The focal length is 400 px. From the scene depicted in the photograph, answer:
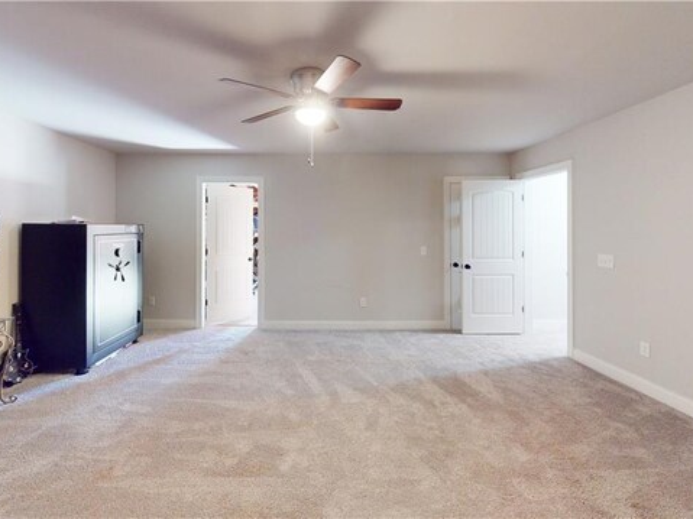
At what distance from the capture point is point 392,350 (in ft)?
14.5

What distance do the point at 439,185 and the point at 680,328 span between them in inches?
119

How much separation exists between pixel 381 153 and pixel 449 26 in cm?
319

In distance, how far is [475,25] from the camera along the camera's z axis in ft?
6.88

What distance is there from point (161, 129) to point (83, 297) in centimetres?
180

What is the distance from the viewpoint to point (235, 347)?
4375 mm

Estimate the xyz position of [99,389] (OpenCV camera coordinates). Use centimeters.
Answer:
(-203, 106, 308)

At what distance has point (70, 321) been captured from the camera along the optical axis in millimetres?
3373

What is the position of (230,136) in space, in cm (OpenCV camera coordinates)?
(-127, -133, 420)

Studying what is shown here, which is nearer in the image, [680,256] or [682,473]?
[682,473]

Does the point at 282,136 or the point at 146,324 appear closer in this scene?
the point at 282,136

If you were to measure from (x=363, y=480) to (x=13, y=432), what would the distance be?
2.24 m

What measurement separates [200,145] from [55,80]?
79.9 inches

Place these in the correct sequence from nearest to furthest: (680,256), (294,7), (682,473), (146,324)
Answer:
(294,7)
(682,473)
(680,256)
(146,324)

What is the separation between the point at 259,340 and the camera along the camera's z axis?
15.4ft

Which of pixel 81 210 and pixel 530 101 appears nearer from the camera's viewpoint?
pixel 530 101

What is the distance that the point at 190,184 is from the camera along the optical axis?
5.17 m

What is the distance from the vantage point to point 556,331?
213 inches

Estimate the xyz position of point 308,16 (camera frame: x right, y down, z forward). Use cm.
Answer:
(-19, -120, 194)

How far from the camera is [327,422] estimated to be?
105 inches

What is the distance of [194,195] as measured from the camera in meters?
5.18

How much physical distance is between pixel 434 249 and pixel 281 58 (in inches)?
142

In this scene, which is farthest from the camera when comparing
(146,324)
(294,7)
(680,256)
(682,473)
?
(146,324)
